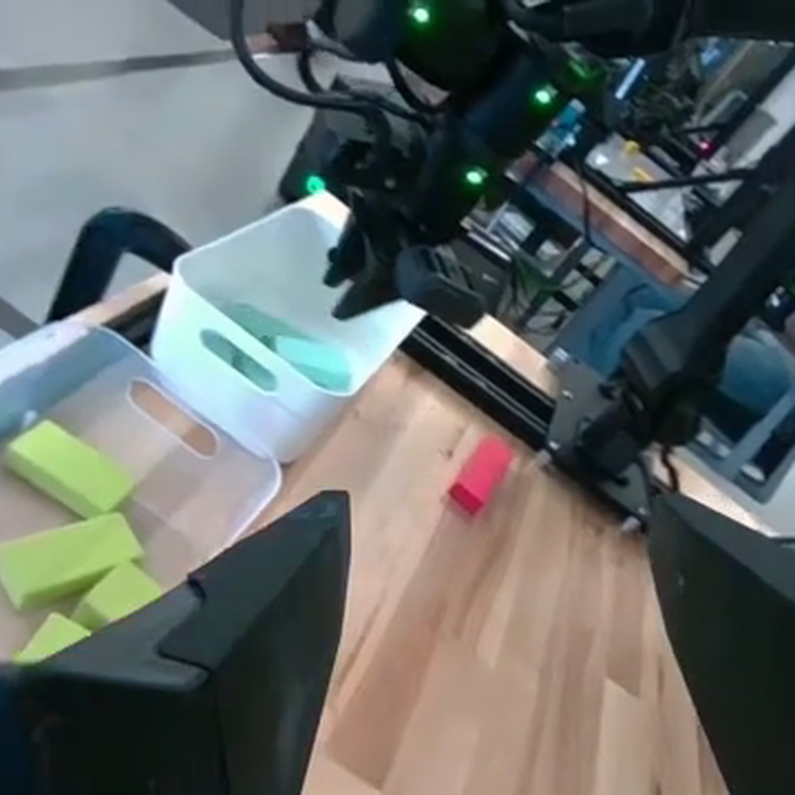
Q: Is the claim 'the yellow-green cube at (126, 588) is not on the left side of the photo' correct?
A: no
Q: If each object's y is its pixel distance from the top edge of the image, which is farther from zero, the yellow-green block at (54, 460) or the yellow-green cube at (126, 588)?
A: the yellow-green cube
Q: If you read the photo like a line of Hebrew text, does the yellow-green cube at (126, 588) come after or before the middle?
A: after
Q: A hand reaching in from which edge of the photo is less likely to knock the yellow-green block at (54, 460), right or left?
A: right
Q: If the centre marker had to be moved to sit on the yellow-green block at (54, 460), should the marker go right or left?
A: left
